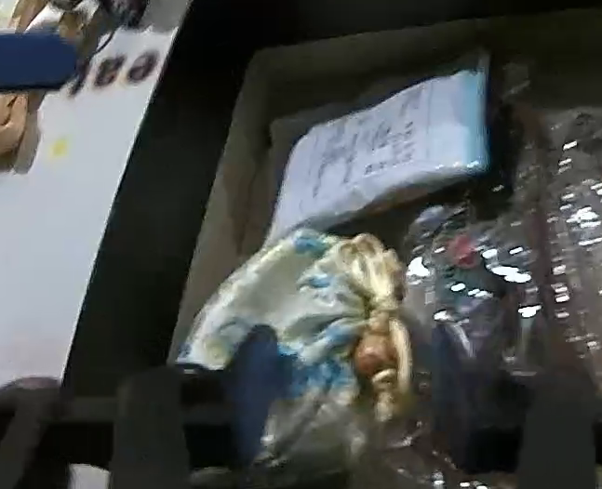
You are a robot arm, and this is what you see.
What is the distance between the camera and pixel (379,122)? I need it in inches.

Roughly 9.5 in

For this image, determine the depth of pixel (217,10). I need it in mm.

Roughly 253 mm

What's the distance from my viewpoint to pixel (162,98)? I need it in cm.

Roughly 23.2 cm

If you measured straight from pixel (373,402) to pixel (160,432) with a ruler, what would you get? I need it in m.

Roughly 0.109 m

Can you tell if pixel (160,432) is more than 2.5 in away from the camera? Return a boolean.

True

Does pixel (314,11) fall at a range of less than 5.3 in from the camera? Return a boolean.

False

